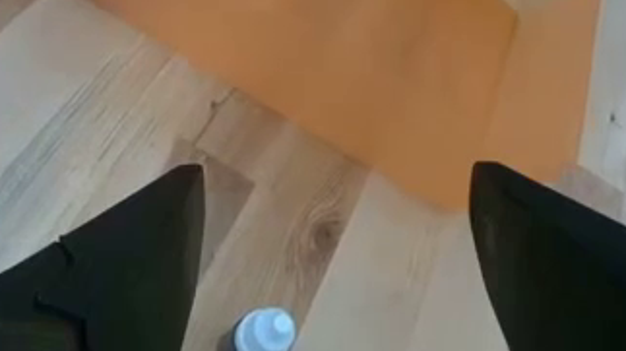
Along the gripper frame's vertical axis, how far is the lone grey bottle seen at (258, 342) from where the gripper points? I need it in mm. Shift 92 mm down.
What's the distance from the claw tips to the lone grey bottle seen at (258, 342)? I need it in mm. 114 mm in a straight line.
